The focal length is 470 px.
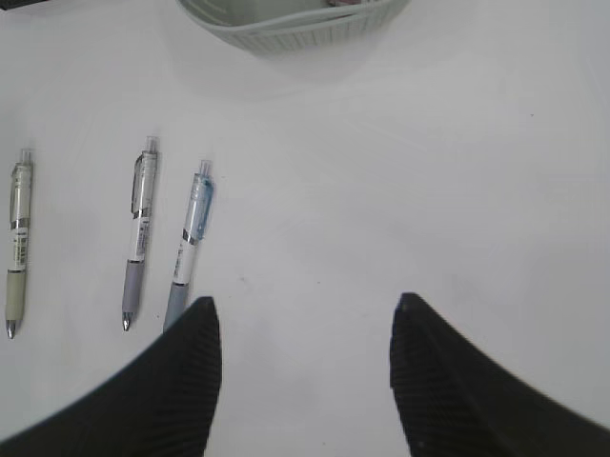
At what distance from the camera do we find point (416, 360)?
98 mm

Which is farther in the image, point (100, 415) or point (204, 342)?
point (204, 342)

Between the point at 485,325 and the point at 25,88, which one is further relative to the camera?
the point at 25,88

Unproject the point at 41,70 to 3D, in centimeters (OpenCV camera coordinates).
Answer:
(-20.7, -10.9, 36.8)

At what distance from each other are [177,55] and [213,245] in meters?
0.146

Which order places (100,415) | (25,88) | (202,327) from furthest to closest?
(25,88), (202,327), (100,415)

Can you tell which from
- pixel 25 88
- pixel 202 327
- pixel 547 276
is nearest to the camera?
pixel 202 327

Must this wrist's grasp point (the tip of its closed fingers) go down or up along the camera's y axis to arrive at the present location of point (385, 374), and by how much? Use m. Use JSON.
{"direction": "down", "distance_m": 0.097}

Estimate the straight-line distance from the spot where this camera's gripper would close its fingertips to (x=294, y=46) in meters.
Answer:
0.234

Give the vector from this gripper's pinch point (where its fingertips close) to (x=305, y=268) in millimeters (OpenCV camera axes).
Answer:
(0, 18, 232)

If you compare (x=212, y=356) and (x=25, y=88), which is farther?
(x=25, y=88)

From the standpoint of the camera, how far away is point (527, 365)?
339 millimetres

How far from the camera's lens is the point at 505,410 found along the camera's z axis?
0.070 metres

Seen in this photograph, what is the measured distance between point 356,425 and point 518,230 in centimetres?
18.6

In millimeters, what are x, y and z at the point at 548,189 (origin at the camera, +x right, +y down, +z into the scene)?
(170, -14, 332)

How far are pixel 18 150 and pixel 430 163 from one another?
31.9cm

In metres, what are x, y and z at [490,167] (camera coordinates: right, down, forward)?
(0.131, -0.031, 0.335)

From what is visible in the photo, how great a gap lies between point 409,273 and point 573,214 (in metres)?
0.120

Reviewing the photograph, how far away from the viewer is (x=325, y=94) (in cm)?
34.5

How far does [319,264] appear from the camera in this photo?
351 millimetres

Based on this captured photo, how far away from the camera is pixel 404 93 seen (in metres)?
0.339

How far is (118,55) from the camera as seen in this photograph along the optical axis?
36.1 cm

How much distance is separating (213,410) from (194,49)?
0.302 metres

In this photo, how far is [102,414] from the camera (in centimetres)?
7.0

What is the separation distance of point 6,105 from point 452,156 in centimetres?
34.6

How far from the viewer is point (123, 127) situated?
14.28 inches

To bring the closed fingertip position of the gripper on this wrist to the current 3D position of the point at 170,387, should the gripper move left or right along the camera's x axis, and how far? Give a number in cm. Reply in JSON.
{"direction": "left", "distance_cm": 2.2}
